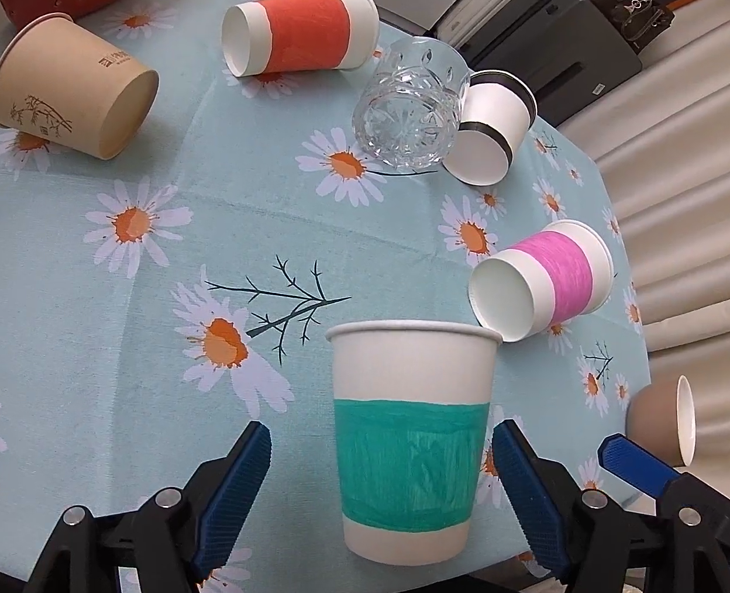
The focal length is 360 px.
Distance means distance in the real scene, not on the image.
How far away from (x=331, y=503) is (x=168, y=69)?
283mm

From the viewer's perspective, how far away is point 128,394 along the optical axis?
0.412ft

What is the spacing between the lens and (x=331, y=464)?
15.7cm

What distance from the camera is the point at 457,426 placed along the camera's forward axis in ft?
0.375

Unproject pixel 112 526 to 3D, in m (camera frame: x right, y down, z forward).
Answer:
(-0.065, 0.055, 0.060)

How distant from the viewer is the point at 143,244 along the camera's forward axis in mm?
149

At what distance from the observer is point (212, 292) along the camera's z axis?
0.159 metres

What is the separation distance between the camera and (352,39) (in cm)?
20.3

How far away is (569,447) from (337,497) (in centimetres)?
20.3

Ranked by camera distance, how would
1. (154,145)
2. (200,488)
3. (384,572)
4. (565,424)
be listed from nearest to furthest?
(200,488) → (384,572) → (154,145) → (565,424)

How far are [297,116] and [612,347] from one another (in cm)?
37.3

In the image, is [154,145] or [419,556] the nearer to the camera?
[419,556]

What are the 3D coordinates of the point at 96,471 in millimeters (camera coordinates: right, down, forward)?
(-114, 68, 106)

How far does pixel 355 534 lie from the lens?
0.118 m

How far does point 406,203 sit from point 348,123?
7.4cm

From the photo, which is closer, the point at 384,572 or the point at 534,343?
the point at 384,572

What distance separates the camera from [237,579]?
0.115 m

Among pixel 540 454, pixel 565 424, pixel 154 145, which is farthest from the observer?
pixel 565 424

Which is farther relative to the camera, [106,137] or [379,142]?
[379,142]

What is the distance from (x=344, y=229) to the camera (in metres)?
0.206

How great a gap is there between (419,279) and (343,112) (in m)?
0.136

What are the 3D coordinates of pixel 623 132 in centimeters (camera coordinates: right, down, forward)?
(80.4, -55.3, 84.6)

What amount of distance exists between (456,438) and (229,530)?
79mm
